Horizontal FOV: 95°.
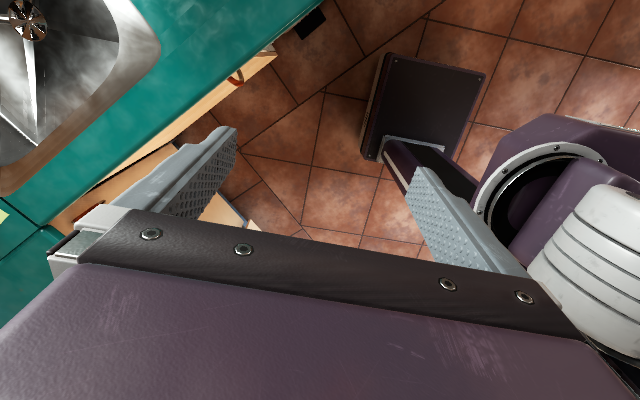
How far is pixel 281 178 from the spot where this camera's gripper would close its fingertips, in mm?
1437

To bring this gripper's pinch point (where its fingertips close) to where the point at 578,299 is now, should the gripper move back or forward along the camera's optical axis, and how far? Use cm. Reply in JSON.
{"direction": "forward", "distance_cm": 4.2}

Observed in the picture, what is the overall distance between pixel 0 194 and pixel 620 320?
3.382 ft

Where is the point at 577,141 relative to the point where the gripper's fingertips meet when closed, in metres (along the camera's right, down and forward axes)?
(0.260, -0.038, 0.118)

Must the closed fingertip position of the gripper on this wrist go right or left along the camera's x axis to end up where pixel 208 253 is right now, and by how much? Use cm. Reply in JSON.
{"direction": "left", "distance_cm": 2.8}

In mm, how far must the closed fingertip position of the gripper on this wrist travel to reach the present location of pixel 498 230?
271

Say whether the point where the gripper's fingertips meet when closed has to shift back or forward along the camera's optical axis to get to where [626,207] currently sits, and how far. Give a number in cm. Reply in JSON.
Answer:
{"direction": "forward", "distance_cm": 2.4}

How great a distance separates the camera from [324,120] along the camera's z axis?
1.464 m

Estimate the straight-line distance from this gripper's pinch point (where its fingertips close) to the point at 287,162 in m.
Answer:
1.400

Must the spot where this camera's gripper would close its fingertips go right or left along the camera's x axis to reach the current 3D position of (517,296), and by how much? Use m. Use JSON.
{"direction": "right", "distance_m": 0.046}

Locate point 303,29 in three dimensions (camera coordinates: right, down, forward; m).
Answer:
(-0.069, -0.714, 1.237)

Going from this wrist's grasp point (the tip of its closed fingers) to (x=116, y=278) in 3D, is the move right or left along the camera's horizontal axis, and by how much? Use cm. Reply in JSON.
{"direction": "left", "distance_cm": 4.1}

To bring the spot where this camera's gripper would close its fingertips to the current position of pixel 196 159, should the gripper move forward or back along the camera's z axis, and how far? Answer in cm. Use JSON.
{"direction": "back", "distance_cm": 5.8}

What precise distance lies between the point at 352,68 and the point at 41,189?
1.193 metres

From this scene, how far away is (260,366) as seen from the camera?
0.150 feet

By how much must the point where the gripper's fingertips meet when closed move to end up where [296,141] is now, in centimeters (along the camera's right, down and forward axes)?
(-12.4, -27.8, 132.7)

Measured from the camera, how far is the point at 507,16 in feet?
4.166

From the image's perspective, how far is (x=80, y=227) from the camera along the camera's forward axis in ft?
0.257

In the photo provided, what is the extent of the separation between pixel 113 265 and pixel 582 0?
1.858m

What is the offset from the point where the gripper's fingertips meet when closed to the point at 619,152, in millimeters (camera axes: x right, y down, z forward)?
(308, -28, 123)
